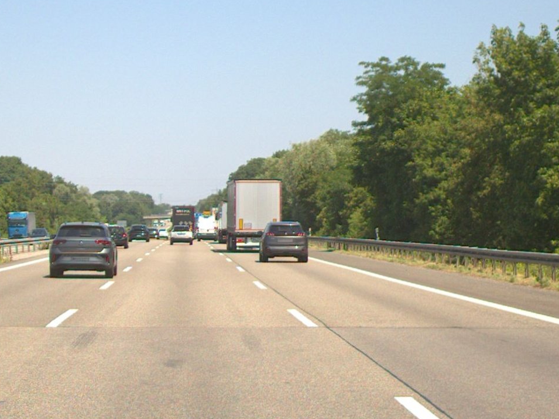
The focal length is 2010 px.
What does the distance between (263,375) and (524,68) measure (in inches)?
2329

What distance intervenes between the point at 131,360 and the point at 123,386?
3.27 m

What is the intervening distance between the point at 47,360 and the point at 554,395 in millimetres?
6153

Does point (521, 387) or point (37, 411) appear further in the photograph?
point (521, 387)

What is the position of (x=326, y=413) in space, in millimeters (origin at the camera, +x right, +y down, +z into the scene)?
(363, 1547, 15314)

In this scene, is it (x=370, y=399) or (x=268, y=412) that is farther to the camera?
(x=370, y=399)

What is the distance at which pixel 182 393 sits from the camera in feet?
55.5

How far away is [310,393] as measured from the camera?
16998 millimetres

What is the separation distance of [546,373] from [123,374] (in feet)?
13.4

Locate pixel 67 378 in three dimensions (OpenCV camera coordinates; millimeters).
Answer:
(-1947, 1547, 18352)

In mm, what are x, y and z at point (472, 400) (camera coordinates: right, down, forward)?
(1582, 1556, 16486)

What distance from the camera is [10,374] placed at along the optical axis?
19.0 m

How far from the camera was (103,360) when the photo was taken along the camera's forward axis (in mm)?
20911

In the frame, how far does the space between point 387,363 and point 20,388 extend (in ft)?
14.7

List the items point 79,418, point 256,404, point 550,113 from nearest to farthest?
point 79,418, point 256,404, point 550,113

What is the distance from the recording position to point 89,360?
20946mm

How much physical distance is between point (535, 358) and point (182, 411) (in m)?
6.97

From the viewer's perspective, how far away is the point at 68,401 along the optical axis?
637 inches

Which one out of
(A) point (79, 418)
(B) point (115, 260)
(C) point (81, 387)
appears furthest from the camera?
(B) point (115, 260)

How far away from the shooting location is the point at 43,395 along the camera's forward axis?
16.8 metres

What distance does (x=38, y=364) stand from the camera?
20.0 meters

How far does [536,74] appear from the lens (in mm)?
75556

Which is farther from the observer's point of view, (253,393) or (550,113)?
(550,113)
